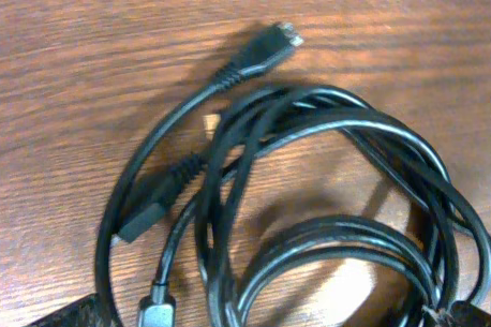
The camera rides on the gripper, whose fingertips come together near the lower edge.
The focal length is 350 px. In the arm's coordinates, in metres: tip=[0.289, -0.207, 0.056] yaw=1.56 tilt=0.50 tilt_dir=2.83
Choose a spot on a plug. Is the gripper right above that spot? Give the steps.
Plug: pixel (153, 317)
Going straight down, the gripper lands at: (263, 276)
Error right in the picture ≈ -0.045 m
Error up in the picture ≈ -0.017 m
Picture right, in the arm's axes = (cos(yaw), sin(yaw)) = (cos(1.56), sin(1.56)) = (0.011, 1.000)
Picture up, in the arm's axes = (-sin(yaw), cos(yaw)) = (-1.000, 0.011)
Move = error right * picture right + error up * picture up = -0.045 * (0.011, 1.000) + (-0.017) * (-1.000, 0.011) = (0.017, -0.045) m
New position = tip + move = (0.289, -0.207) + (0.017, -0.045) = (0.306, -0.252) m
Distance to move = sqrt(0.017^2 + (-0.045)^2) = 0.048 m
Lined up (within 0.02 m)? 0.048 >= 0.02, so no
